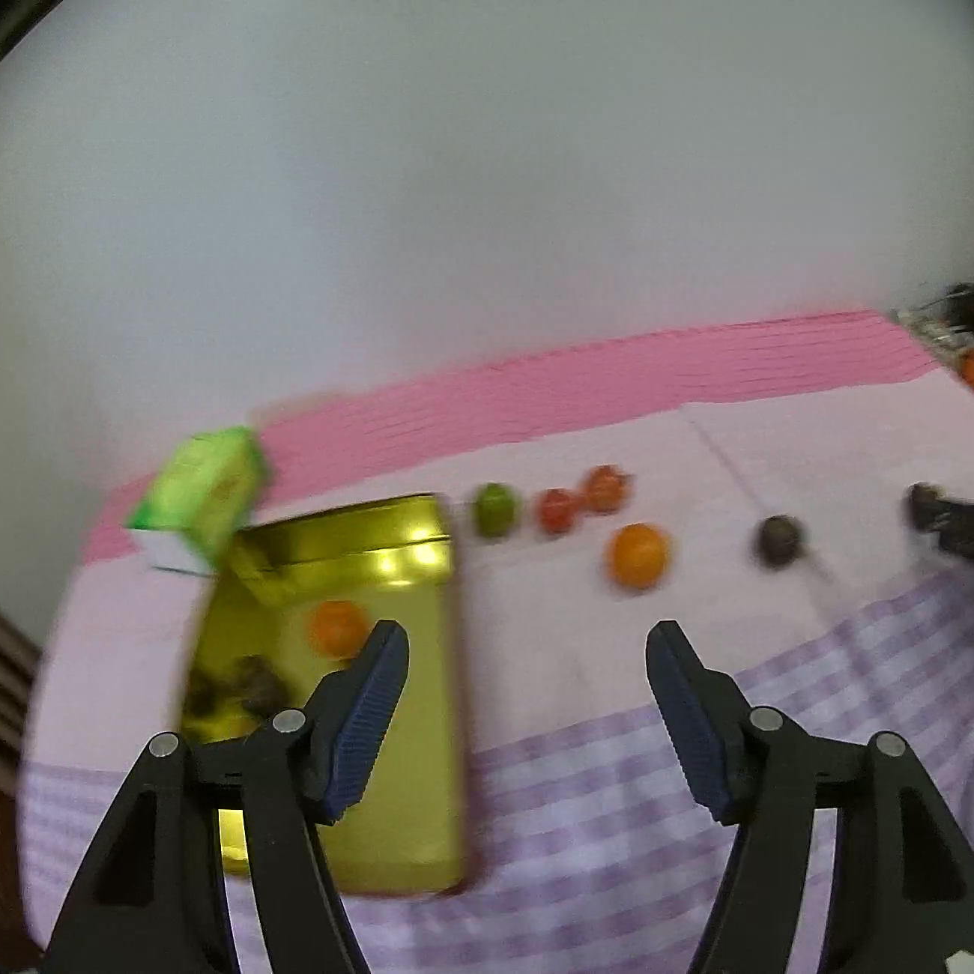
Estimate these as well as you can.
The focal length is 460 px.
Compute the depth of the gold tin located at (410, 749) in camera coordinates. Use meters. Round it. Approx. 0.22 m
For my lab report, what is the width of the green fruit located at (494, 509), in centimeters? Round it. Approx. 3 cm
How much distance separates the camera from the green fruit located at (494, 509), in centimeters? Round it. Approx. 30 cm
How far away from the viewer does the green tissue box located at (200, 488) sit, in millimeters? Approx. 312 mm
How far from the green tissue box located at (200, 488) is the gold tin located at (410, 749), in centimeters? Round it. Approx. 27 cm
